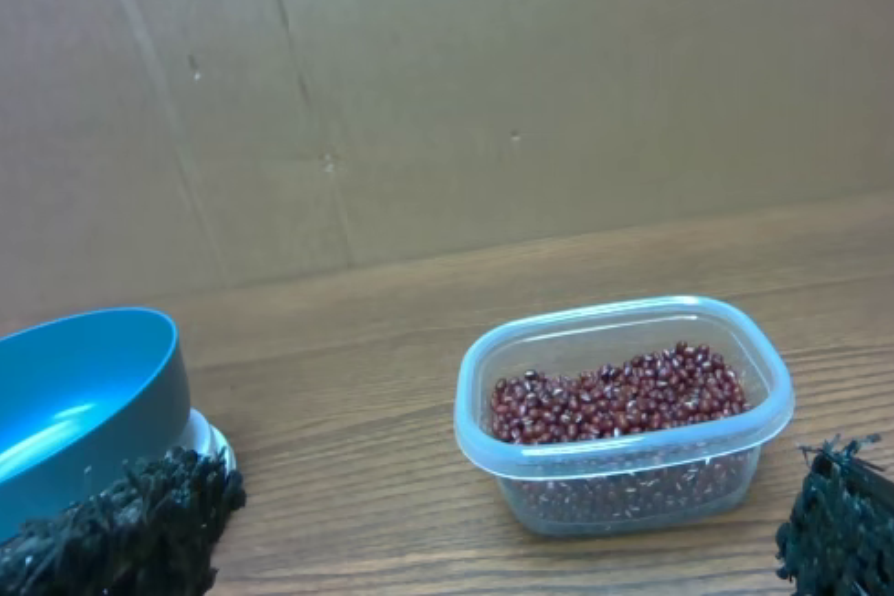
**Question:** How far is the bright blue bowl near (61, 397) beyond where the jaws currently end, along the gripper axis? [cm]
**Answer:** 23.2 cm

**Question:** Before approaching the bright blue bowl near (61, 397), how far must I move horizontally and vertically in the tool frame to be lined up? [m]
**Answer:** left by 0.293 m / down by 0.162 m

